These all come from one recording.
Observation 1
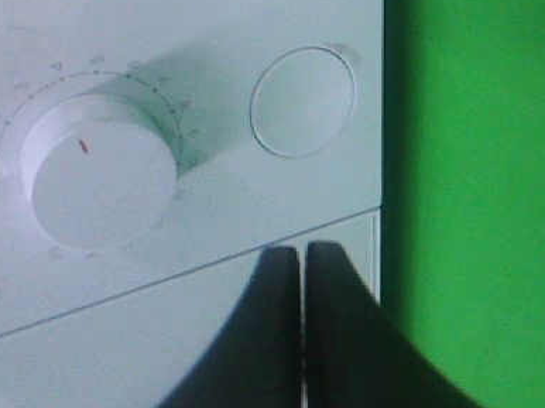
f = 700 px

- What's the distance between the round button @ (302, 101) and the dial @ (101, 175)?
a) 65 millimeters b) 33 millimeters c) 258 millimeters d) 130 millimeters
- a
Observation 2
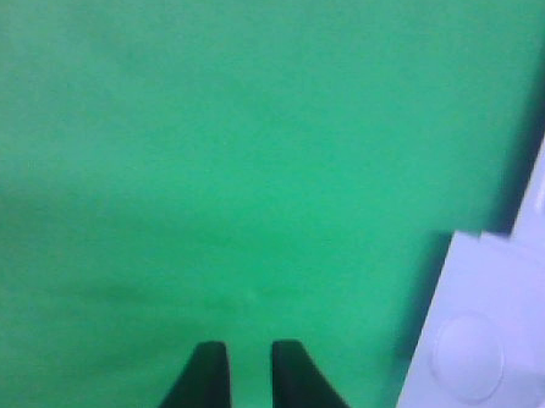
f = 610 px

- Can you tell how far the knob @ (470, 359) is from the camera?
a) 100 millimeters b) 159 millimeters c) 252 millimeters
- c
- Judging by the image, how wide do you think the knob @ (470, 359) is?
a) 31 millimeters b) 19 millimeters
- a
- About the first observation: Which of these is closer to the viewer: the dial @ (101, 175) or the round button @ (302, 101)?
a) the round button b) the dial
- b
